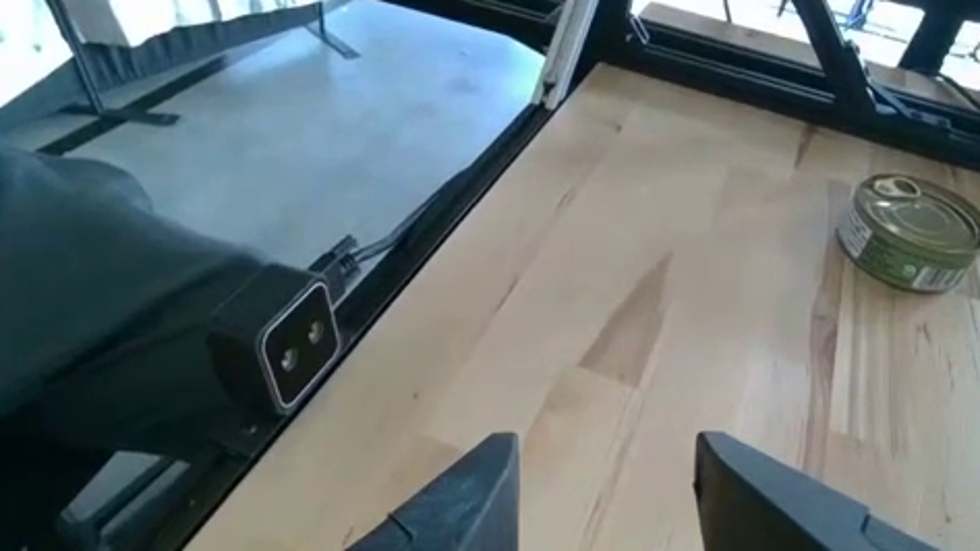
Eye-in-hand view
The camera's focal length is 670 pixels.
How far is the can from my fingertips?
0.370 m
